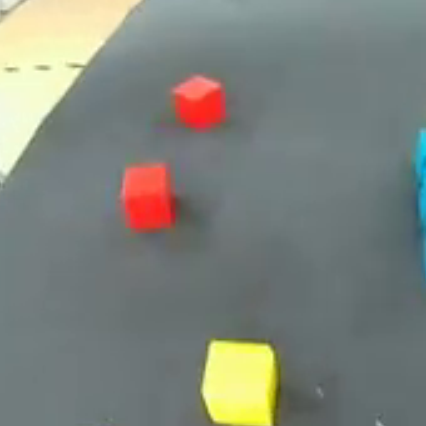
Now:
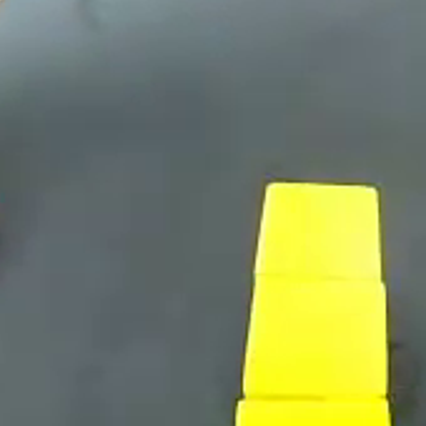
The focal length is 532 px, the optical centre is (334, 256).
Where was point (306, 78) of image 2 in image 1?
[422, 57]
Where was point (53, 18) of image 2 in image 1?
[218, 4]
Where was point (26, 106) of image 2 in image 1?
[226, 57]
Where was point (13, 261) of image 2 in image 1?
[257, 136]
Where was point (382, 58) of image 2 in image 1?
out of view
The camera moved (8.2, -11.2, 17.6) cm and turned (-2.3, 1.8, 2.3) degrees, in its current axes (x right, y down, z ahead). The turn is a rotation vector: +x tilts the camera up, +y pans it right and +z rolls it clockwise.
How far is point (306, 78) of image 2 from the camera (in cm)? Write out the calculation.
Same point in image 1: (422, 57)
Lens distortion: too large to triangulate
Depth ≈ 32.5 cm
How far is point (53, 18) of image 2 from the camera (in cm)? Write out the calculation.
Same point in image 1: (218, 4)
Lens distortion: too large to triangulate
Depth ≈ 40.2 cm
